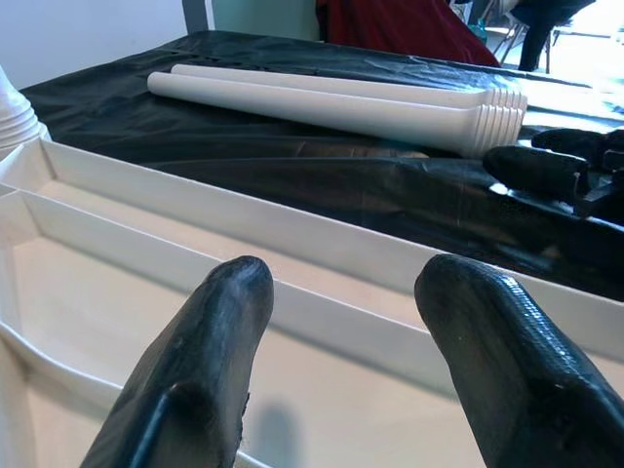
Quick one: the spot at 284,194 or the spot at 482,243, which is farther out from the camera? spot at 284,194
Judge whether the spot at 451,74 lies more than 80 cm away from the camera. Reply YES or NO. NO
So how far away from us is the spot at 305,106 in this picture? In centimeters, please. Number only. 36.6
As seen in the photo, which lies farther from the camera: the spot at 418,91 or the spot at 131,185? spot at 418,91
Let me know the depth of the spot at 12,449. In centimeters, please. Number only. 15.2
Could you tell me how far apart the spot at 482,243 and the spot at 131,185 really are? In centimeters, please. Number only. 24.1
